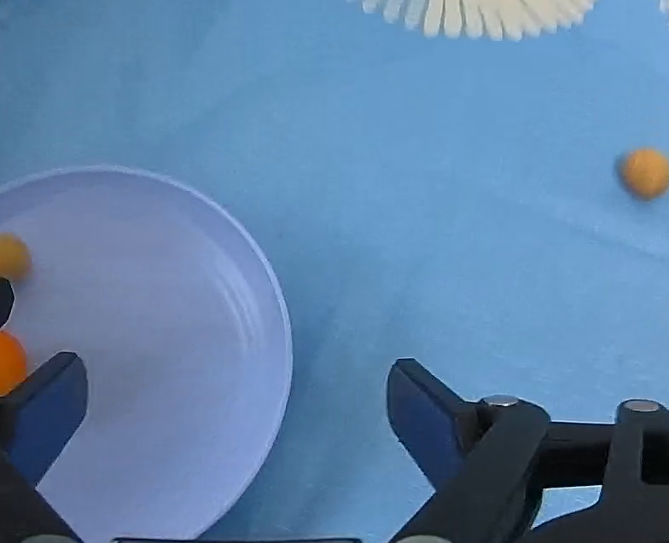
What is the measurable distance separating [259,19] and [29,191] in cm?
17.9

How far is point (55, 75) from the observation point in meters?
0.346

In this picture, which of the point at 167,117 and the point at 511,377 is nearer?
the point at 511,377

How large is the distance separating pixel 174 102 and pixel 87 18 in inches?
3.96

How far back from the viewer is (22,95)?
0.336 metres

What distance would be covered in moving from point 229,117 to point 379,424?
0.183 metres

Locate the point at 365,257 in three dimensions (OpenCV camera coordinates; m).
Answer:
(0.015, -0.007, 0.304)

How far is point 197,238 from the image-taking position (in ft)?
0.945

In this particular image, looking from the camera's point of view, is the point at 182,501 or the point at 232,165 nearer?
the point at 182,501

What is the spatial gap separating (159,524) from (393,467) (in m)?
0.097

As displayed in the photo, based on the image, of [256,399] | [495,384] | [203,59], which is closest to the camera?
[256,399]

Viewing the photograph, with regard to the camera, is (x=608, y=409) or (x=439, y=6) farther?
(x=439, y=6)

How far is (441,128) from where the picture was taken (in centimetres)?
34.1

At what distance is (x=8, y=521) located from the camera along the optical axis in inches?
2.37

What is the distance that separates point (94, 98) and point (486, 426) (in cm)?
31.6

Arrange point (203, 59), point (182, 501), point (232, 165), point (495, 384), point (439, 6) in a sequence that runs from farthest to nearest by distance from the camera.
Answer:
point (439, 6) > point (203, 59) > point (232, 165) > point (495, 384) > point (182, 501)

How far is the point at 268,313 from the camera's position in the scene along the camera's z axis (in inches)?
10.54

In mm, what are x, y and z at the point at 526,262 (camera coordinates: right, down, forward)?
(94, -3, 305)

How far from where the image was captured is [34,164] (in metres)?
0.316

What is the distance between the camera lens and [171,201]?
29.1 cm

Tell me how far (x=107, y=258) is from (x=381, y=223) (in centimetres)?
13.3

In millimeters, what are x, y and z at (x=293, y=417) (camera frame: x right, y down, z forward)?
(-16, 62, 265)

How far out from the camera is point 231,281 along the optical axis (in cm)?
28.0
